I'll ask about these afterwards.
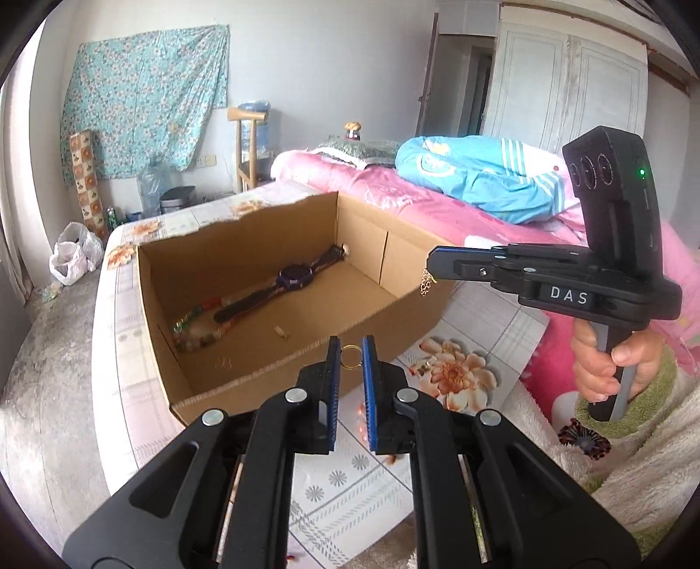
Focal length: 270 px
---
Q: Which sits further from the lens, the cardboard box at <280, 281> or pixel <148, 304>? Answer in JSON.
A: {"value": "cardboard box at <280, 281>"}
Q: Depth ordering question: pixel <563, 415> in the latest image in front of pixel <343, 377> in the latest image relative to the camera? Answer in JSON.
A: {"value": false}
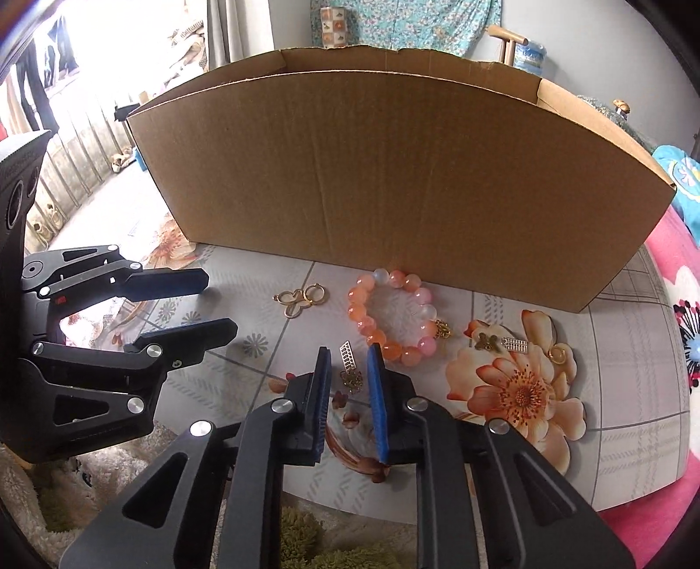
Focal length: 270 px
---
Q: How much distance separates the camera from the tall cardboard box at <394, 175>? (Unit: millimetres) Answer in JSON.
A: {"value_mm": 100}
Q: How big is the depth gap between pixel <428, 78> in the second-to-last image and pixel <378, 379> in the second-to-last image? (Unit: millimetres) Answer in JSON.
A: {"value_mm": 1845}
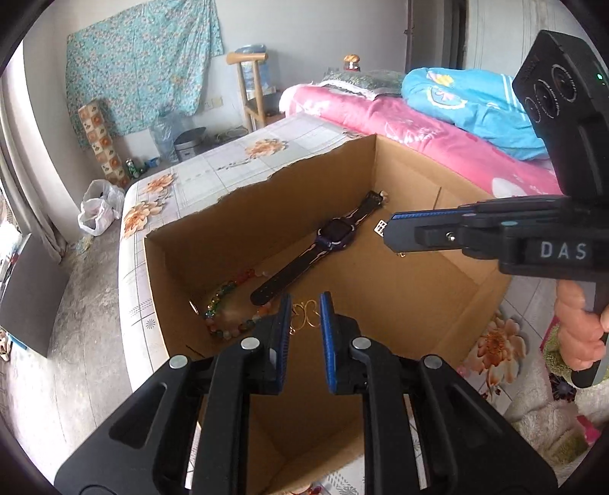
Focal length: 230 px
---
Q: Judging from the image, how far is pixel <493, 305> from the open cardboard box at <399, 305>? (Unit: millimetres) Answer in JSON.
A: {"value_mm": 119}
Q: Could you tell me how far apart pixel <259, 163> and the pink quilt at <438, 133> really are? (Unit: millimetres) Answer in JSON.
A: {"value_mm": 443}
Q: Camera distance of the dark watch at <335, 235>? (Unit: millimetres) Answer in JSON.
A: {"value_mm": 290}
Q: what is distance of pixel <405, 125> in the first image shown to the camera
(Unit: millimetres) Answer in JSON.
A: {"value_mm": 2648}
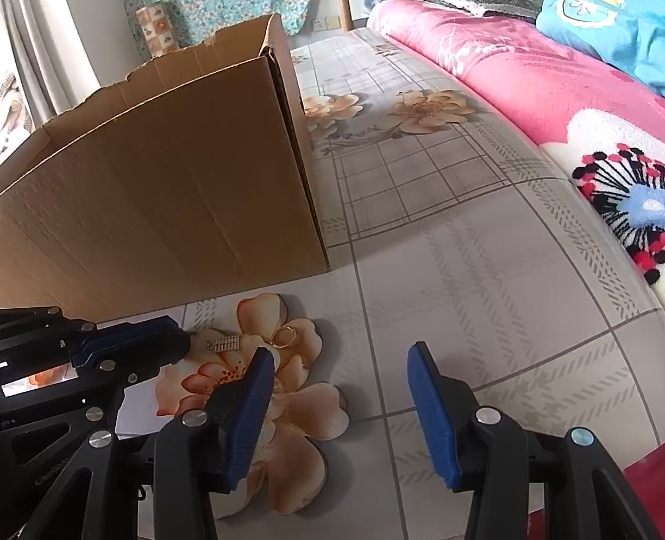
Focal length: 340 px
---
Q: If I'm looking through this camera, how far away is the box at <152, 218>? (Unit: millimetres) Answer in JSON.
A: {"value_mm": 128}
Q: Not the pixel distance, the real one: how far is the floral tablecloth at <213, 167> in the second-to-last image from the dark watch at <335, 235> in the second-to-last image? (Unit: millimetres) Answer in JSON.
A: {"value_mm": 358}
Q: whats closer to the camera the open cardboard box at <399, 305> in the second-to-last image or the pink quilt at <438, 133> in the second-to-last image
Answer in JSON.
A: {"value": "open cardboard box"}
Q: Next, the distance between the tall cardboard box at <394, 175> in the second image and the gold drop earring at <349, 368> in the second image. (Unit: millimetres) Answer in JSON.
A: {"value_mm": 91}
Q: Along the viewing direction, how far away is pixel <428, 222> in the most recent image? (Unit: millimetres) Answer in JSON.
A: {"value_mm": 174}
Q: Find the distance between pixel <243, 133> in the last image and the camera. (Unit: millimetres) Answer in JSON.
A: {"value_mm": 109}
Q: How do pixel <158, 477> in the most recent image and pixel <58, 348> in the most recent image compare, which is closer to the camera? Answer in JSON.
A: {"value": "pixel <158, 477> in the most recent image"}
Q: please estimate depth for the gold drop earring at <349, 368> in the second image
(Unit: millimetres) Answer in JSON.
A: {"value_mm": 129}
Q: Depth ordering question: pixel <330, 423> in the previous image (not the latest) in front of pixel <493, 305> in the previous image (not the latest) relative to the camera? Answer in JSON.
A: {"value": false}
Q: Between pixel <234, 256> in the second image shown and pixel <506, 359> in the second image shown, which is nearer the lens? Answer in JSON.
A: {"value": "pixel <506, 359> in the second image shown"}
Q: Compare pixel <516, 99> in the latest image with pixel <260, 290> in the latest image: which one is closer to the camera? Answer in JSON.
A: {"value": "pixel <260, 290> in the latest image"}
